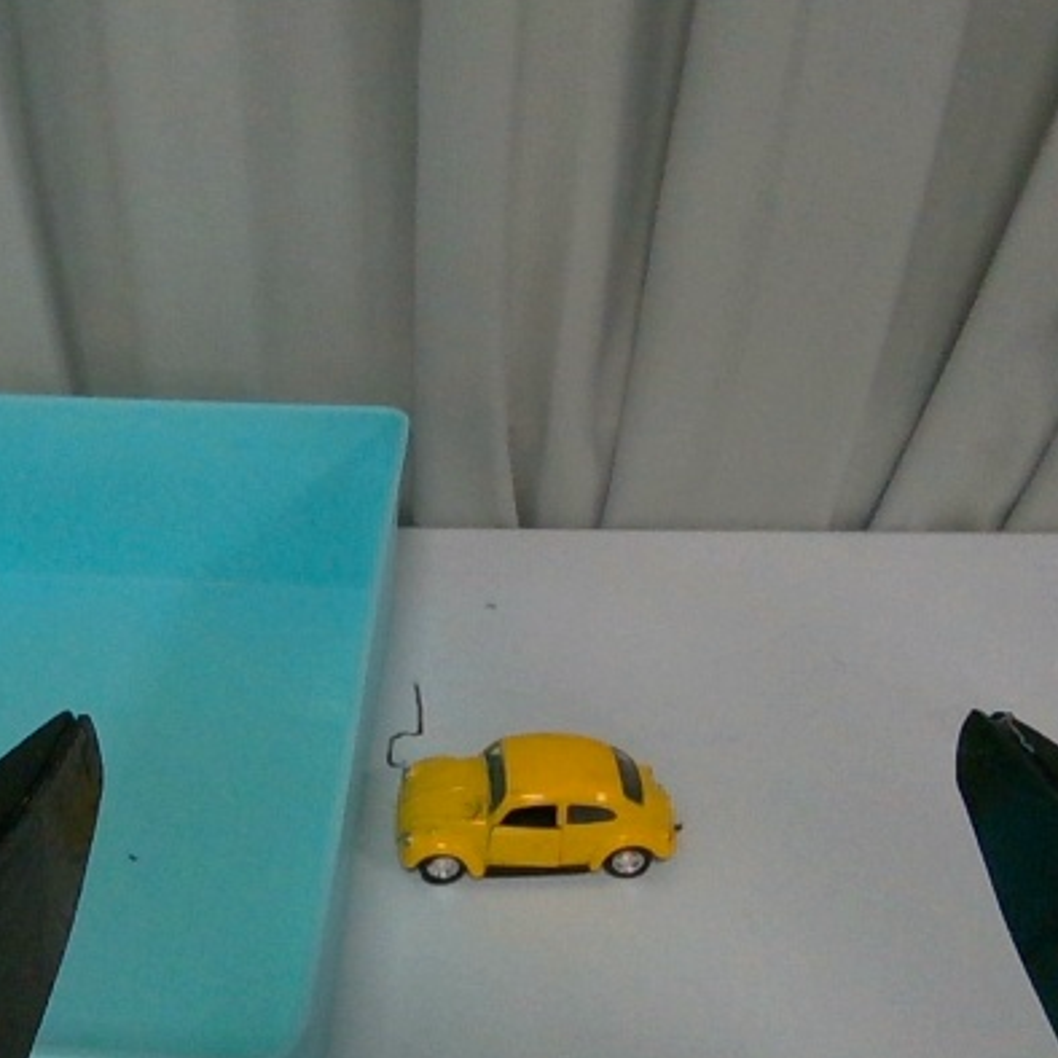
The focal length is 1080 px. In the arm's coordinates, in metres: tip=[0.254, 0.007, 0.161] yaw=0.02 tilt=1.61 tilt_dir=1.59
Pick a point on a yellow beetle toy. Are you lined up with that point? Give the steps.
Yellow beetle toy: at (530, 806)
Going straight down, the gripper lands: below the image
Offset right in the image ≈ 0.036 m
Offset up in the image ≈ 0.210 m
Image right, in the arm's axes = (cos(yaw), sin(yaw)) = (cos(0.02), sin(0.02)) = (1.000, 0.020)
Image up, in the arm's axes = (-sin(yaw), cos(yaw)) = (-0.020, 1.000)
Move = offset right · image right + offset up · image up = 0.036 · (1.000, 0.020) + 0.210 · (-0.020, 1.000) = (0.032, 0.211) m
Goal = tip + move = (0.254, 0.007) + (0.032, 0.211) = (0.286, 0.218) m
Length of the move = √(0.032² + 0.211²) = 0.213 m
Lined up (within 0.02 m)? 0.213 ≥ 0.02, so no
